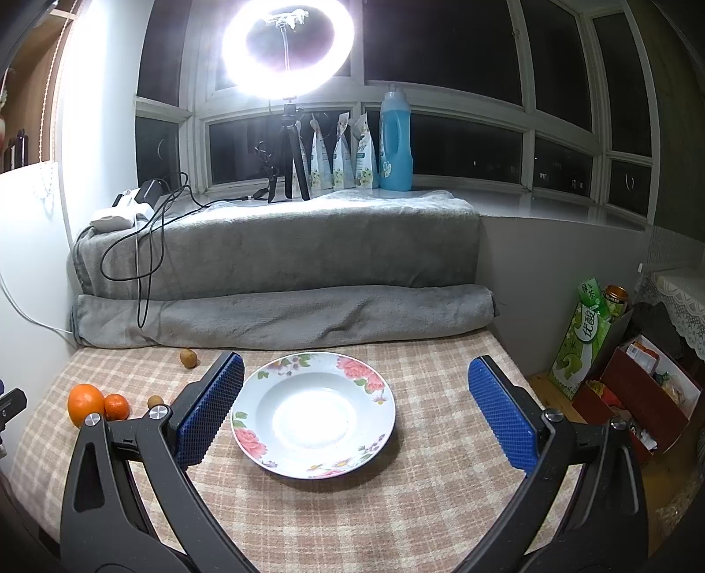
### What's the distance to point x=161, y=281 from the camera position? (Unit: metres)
0.396m

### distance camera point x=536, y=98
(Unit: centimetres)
95.1cm

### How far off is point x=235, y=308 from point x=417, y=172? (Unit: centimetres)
100.4cm

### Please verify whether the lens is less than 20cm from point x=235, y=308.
no

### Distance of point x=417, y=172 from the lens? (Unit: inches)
44.2in

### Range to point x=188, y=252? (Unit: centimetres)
38.2cm

